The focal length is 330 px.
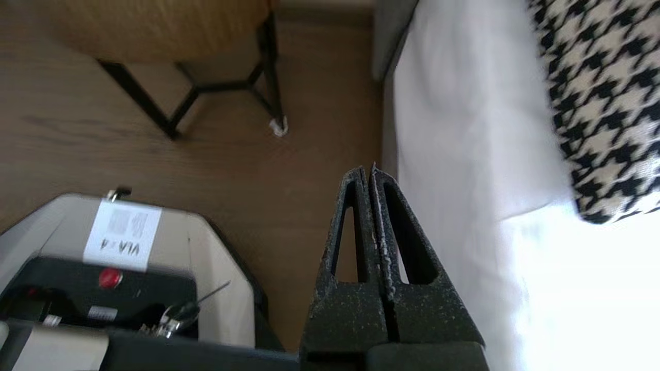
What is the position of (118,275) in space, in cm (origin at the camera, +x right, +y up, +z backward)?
(-36.9, -15.5, -58.6)

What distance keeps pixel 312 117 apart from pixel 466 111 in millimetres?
644

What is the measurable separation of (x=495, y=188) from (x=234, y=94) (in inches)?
31.74

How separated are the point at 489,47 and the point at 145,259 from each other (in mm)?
615

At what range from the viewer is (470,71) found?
10.61 inches

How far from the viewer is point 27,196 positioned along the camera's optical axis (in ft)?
2.718

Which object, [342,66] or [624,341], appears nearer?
[624,341]

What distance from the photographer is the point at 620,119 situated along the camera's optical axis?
18.6 cm

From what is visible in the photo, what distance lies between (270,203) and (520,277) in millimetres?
663

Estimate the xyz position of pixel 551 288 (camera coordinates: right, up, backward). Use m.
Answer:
(0.151, -0.068, -0.222)

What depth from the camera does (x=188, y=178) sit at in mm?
840

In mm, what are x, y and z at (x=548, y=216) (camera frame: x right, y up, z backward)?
(148, -19, -221)

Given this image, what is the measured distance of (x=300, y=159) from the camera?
0.856m

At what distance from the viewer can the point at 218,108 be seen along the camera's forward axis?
891mm

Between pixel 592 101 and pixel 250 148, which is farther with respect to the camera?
pixel 250 148

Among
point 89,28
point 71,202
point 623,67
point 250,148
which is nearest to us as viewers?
point 623,67

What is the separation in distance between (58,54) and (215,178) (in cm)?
59.8

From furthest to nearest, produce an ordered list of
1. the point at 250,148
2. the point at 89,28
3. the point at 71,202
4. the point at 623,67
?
the point at 250,148 → the point at 71,202 → the point at 89,28 → the point at 623,67

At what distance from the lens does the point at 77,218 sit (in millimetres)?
608

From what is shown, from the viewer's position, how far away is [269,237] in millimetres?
813

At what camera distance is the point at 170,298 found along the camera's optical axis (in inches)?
23.06

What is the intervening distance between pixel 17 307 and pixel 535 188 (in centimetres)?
76.5
